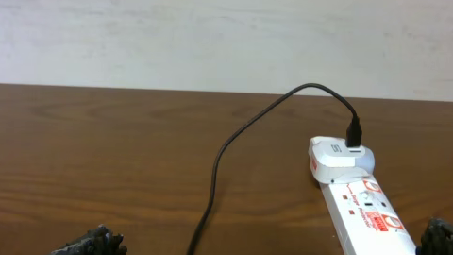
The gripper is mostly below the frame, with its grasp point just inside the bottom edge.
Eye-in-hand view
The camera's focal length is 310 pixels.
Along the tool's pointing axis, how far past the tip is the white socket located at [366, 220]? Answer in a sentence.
Only counting the approach direction, the white socket located at [366, 220] is forward of the fingertip plane by 16.8 centimeters.
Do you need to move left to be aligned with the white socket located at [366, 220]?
No.
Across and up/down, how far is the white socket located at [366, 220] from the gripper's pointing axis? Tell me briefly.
Move the gripper 10.3 centimeters right and 12.2 centimeters down.
